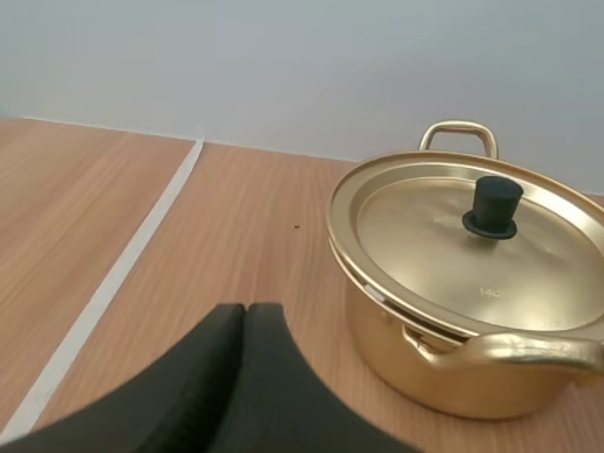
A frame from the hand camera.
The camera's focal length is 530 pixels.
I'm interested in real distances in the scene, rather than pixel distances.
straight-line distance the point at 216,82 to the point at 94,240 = 7.1 inches.
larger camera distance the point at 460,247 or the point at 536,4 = The point at 536,4.
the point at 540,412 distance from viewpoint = 10.9 inches.
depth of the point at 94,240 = 14.3 inches.
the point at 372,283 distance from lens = 9.4 inches.
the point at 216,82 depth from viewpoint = 18.3 inches.
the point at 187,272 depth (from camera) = 13.6 inches.
